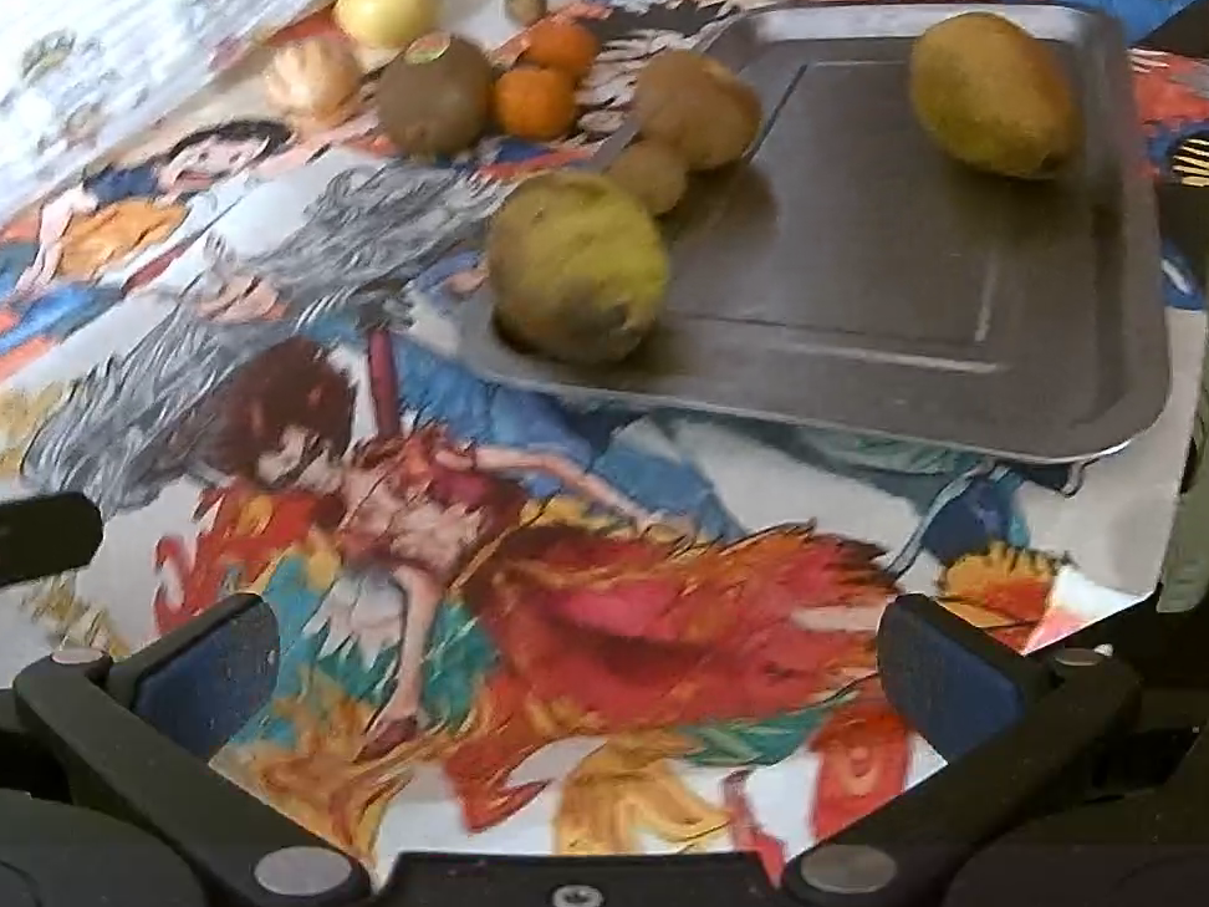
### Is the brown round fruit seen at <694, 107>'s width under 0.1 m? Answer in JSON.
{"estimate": true}

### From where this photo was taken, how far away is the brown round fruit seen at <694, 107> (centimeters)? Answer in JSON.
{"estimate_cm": 32.9}

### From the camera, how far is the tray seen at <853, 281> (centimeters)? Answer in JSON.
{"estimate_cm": 28.0}

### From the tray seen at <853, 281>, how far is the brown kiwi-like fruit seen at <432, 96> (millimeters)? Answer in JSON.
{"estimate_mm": 202}

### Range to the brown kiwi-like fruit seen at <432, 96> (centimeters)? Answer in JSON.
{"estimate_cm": 38.2}

